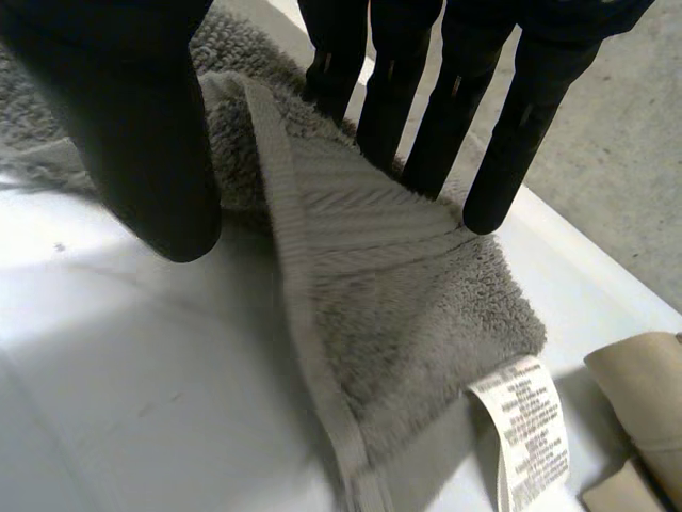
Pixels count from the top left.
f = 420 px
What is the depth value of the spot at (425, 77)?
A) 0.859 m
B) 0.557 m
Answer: B) 0.557 m
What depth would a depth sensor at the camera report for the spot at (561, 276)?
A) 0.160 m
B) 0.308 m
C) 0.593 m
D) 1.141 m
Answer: B) 0.308 m
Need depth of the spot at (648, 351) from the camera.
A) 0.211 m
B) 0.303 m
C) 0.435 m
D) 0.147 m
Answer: D) 0.147 m
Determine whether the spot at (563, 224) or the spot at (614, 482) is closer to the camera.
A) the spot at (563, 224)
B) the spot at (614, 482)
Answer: B) the spot at (614, 482)
